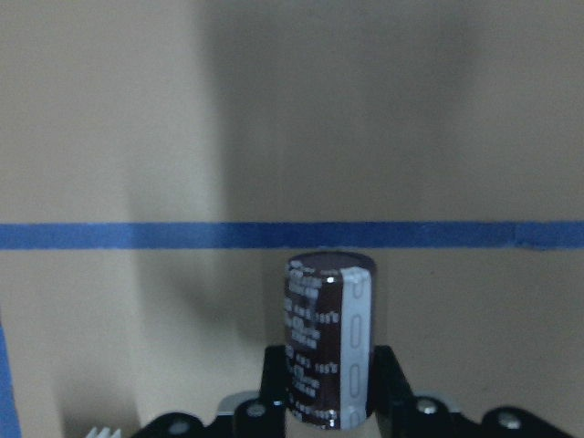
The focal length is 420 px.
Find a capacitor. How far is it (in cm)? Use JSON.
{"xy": [329, 283], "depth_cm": 12.8}
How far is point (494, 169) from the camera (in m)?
0.149
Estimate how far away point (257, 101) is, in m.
0.147
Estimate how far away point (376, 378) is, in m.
0.145
